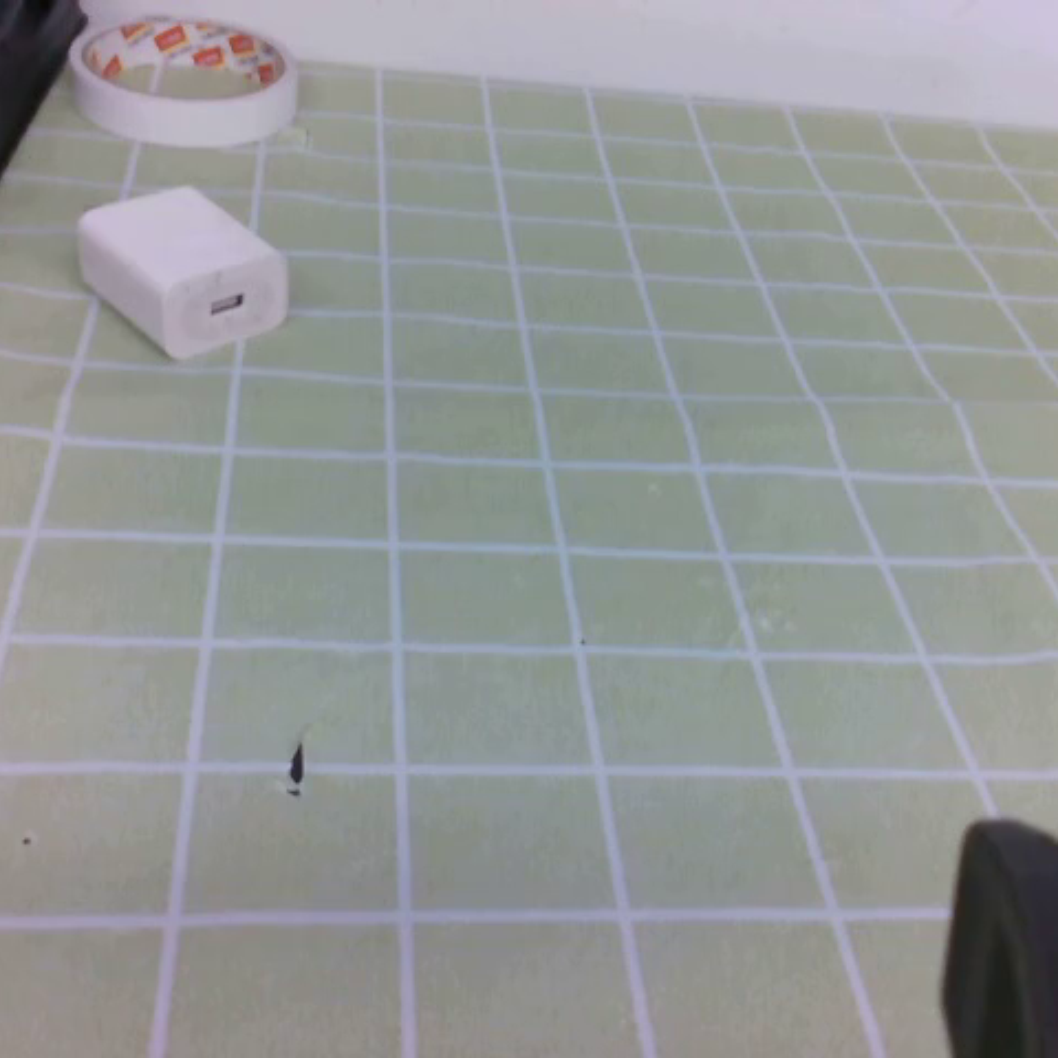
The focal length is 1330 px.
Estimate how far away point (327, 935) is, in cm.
29.8
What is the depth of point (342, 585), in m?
0.379
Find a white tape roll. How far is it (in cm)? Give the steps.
Position in the image: (106, 54)
Opposite edges: (72, 73), (296, 92)
Size in the image = √((296 - 72)² + (92 - 73)²) = 225 px
Actual size ≈ 9.2 cm
Distance from the camera = focal length × actual size / size in the image = 1330 × 9.2 / 225 = 54.4 cm
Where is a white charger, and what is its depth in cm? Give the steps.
Position in the image: (168, 258)
Opposite edges: (110, 204), (258, 333)
Size in the image = √((258 - 110)² + (333 - 204)²) = 196 px
Actual size ≈ 6.6 cm
Distance from the camera = focal length × actual size / size in the image = 1330 × 6.6 / 196 = 44.8 cm
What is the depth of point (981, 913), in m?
0.109
